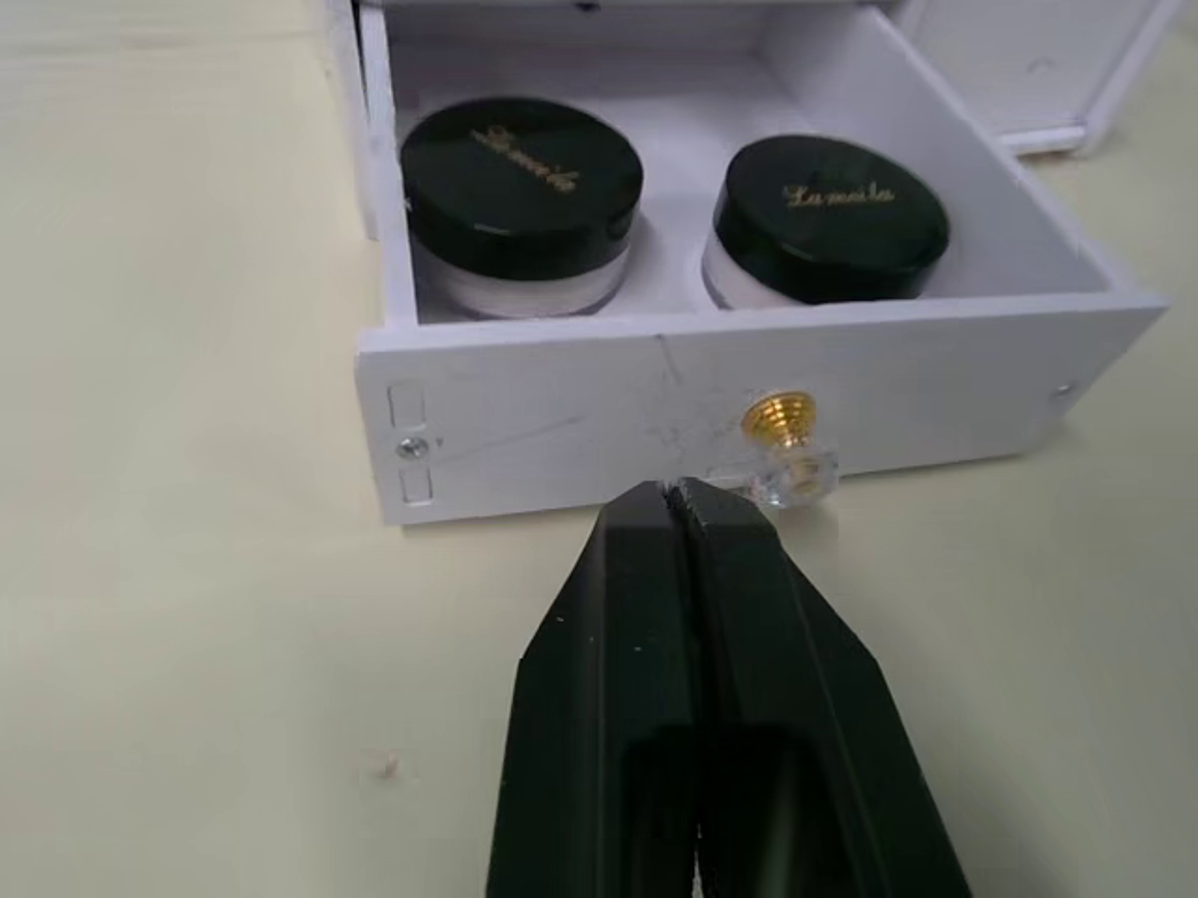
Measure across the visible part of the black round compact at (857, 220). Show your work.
Real size ~ 5.6 cm
Edge pixels: (715, 220), (948, 220)
Size in pixels = 948 - 715 = 233 px
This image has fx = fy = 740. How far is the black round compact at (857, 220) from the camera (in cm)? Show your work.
Distance from the camera = focal length * real size / size in pixels = 740 * 5.6 / 233 = 17.8 cm
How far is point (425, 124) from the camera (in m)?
0.174
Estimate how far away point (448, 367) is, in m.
0.120
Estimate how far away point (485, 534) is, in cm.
15.6
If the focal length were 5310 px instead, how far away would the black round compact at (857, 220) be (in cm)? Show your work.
Distance from the camera = focal length * real size / size in pixels = 5310 * 5.6 / 233 = 127.6 cm
